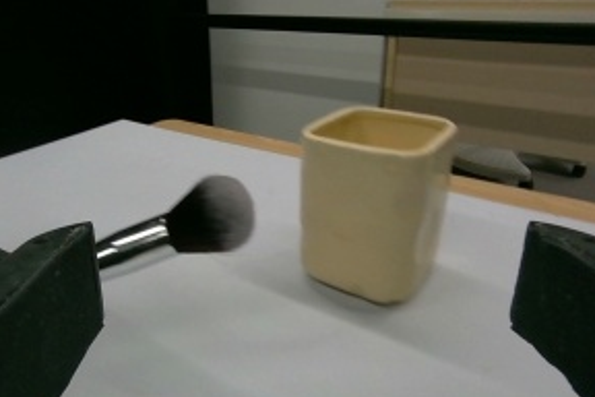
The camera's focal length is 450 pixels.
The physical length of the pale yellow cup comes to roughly 5.2 in.
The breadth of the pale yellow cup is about 3.7 in.
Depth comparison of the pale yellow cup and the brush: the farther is the pale yellow cup.
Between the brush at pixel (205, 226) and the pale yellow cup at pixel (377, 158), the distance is 4.3 in.
